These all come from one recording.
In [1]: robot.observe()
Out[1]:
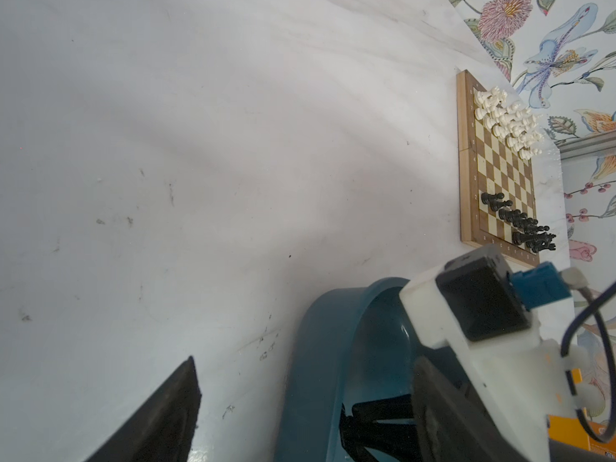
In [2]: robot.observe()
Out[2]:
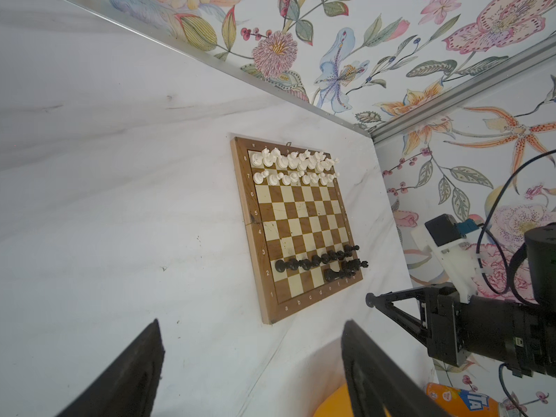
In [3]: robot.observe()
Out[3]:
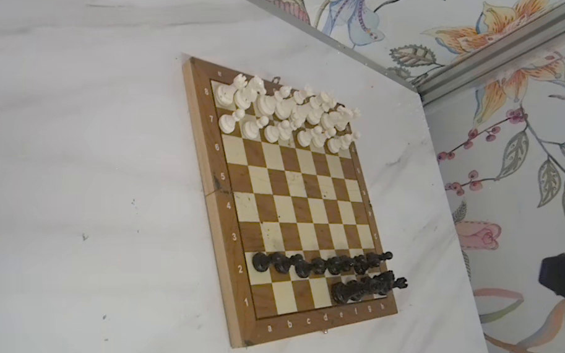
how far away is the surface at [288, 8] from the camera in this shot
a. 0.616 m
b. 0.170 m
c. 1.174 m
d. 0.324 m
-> a
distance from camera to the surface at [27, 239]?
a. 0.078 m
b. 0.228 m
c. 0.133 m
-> b
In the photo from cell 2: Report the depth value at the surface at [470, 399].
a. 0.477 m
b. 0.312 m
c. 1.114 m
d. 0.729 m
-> a
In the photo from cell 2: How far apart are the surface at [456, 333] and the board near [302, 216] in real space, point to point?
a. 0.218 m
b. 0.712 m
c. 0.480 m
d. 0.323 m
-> a
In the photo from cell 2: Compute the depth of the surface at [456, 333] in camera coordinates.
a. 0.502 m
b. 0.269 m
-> b
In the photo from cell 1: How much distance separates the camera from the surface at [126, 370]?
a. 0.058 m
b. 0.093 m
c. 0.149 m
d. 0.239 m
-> c
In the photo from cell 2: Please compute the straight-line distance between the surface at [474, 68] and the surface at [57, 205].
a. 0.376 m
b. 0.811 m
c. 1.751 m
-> b
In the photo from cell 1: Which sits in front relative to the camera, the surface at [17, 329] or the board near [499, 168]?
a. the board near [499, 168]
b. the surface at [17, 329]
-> b
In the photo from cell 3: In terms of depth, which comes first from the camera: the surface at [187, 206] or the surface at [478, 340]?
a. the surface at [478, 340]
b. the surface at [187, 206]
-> b
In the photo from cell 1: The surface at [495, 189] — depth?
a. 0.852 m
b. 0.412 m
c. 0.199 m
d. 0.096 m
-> b
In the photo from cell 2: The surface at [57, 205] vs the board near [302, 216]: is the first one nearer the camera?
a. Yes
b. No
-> a
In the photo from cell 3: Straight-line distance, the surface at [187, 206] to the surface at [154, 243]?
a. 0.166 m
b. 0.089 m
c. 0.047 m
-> c
